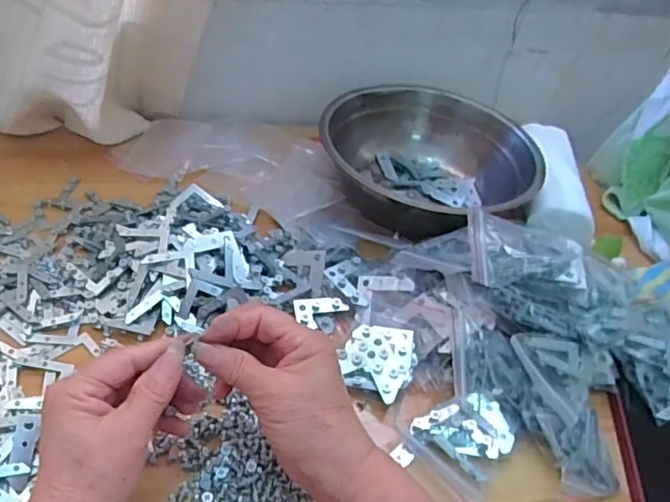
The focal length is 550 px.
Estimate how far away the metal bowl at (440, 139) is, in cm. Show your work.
Edges: (328, 156), (543, 156)
Actual size: about 21.9 cm
Apparent size = 543 - 328 = 215 px
Distance = focal length * actual size / apparent size = 550 * 21.9 / 215 = 56.0 cm
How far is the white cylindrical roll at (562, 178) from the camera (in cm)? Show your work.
Edges: (556, 126), (560, 235)
Actual size: about 11.2 cm
Apparent size = sqrt((560 - 556)^2 + (235 - 126)^2) = 109 px
Distance = focal length * actual size / apparent size = 550 * 11.2 / 109 = 56.5 cm
